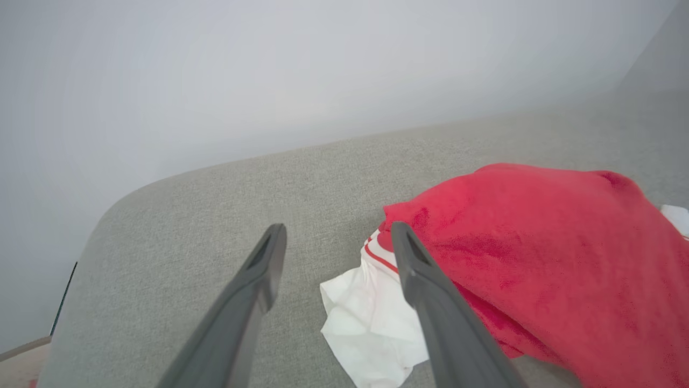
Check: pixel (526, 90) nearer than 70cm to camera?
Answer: yes
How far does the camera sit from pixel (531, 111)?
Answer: 38.5cm
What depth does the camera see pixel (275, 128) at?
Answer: 46.2cm
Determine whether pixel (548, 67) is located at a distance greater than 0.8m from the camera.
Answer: no
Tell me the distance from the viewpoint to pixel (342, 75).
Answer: 41.6cm
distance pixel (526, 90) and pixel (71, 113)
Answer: 78.9cm
